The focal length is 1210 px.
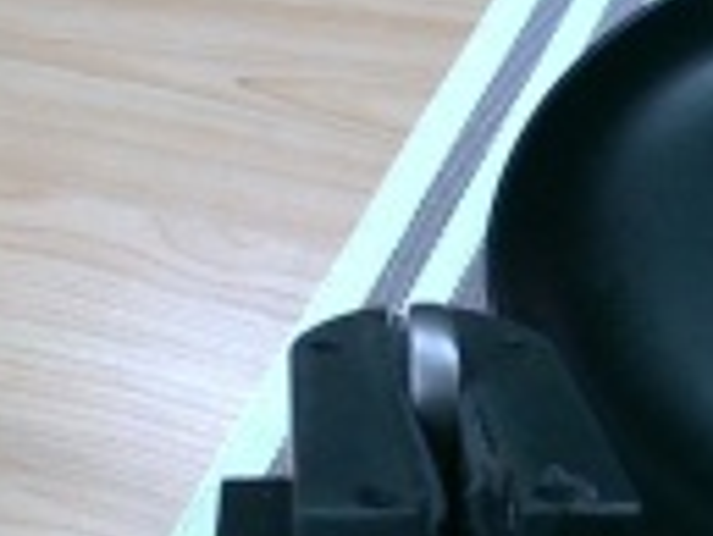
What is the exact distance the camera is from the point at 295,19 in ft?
1.359

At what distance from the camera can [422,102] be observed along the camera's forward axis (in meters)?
0.371

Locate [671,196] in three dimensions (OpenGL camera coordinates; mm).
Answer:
(79, 18, -309)

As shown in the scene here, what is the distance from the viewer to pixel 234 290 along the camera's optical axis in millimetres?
340

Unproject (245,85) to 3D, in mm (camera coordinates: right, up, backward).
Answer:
(-37, 59, -397)

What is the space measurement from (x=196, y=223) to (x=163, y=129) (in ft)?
0.156

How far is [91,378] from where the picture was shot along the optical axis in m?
0.331

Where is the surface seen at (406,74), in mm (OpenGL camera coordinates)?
(15, 60, -382)

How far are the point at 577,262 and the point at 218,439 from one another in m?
0.101

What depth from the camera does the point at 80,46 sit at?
0.436 meters

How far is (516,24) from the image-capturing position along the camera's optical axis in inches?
15.14

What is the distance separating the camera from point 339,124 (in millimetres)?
374

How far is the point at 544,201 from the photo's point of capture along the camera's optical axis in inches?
11.94

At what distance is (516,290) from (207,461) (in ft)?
0.293

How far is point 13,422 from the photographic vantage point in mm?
327
